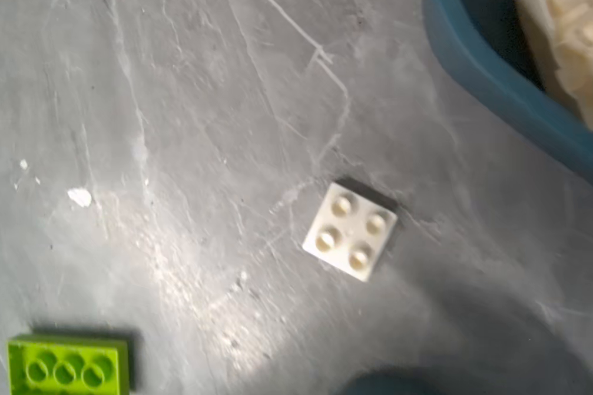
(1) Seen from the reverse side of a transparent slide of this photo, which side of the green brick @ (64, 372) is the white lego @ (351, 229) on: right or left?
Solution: left
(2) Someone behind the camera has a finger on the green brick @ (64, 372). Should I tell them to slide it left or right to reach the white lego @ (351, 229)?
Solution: right
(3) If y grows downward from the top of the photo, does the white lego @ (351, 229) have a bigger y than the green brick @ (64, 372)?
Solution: no
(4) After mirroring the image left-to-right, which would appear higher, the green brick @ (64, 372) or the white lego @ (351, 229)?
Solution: the white lego
